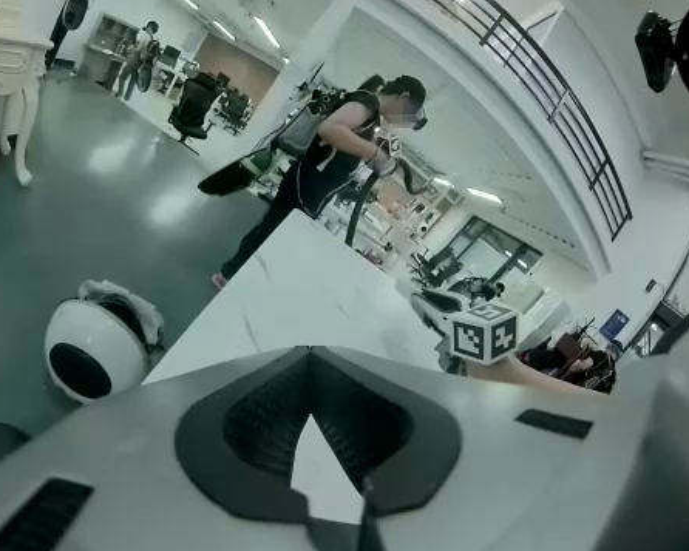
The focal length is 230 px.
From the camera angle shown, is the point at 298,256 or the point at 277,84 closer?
the point at 298,256

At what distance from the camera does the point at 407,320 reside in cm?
63.1

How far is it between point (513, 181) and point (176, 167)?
4905mm

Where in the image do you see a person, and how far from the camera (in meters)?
(337,156), 0.905 meters

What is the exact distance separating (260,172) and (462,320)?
3.043 feet

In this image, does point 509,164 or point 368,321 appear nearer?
point 368,321

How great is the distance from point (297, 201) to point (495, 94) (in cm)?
262.1

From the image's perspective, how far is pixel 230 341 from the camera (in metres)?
0.227

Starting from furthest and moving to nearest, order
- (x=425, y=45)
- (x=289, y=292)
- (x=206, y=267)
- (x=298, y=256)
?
(x=425, y=45)
(x=206, y=267)
(x=298, y=256)
(x=289, y=292)

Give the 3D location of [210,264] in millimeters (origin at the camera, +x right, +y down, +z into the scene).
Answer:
(-816, -47, 1290)

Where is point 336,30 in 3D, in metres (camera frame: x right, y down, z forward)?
(0.022, -2.444, 1.585)

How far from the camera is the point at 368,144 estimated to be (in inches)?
31.05

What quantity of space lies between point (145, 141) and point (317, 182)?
2.237m

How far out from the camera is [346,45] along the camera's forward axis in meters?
2.696

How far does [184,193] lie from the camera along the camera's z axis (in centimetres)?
154.8

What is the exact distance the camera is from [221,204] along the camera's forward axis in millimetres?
1854

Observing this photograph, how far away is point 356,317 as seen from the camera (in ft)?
1.514

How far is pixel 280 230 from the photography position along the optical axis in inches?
20.09

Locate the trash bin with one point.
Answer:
[91,352]
